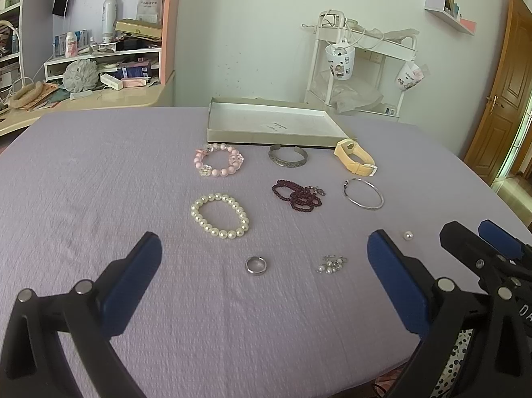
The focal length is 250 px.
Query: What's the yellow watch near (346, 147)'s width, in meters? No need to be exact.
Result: 0.09 m
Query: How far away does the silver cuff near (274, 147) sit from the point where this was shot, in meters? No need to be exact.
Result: 0.44 m
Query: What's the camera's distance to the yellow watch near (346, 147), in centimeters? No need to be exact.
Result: 44 cm
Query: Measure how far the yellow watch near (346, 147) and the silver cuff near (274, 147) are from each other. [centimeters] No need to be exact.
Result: 13 cm
